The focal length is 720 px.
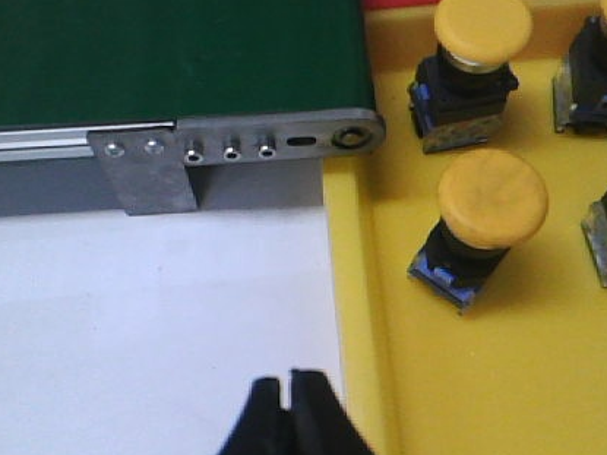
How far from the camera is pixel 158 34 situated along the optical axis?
290 mm

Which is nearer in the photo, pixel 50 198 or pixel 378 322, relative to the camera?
pixel 378 322

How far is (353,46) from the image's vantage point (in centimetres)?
28.8

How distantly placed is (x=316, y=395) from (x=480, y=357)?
216 millimetres

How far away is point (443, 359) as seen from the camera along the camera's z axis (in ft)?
1.000

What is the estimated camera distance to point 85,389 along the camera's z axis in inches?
11.81

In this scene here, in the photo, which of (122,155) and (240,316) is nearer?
(122,155)

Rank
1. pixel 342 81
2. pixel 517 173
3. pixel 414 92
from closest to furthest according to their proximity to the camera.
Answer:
pixel 517 173, pixel 342 81, pixel 414 92

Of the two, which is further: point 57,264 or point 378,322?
point 57,264

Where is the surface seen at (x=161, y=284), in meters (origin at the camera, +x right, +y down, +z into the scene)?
(-0.063, 0.025, 0.319)

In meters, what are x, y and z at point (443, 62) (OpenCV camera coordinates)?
(0.057, -0.067, 0.296)

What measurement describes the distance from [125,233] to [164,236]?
1.8 centimetres

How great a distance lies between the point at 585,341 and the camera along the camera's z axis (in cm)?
30.8

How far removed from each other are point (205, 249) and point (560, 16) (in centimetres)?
20.3

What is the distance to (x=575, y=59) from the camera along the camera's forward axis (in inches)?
12.92

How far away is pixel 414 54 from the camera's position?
0.361 meters

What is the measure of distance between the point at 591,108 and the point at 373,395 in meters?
0.167

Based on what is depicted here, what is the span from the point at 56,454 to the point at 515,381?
190 millimetres

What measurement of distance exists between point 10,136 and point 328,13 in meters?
0.134

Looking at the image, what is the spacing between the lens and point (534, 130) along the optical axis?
35.2cm

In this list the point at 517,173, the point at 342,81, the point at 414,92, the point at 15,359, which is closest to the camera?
the point at 517,173

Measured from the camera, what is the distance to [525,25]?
0.282 m

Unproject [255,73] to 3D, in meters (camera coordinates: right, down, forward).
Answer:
(-0.019, -0.060, 0.281)
